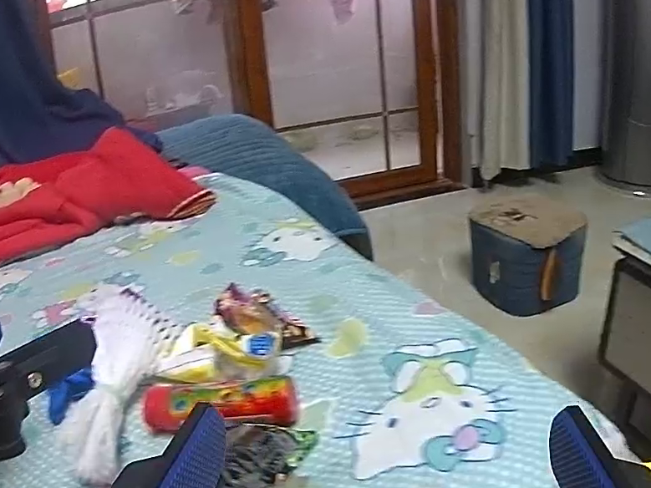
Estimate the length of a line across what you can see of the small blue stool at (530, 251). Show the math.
Real span: about 31.9 cm
Endpoints: (470, 251), (584, 251)
Span in the image = 584 - 470 = 114 px
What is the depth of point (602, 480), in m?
0.087
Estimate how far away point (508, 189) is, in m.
2.216
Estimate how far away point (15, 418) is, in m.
0.118
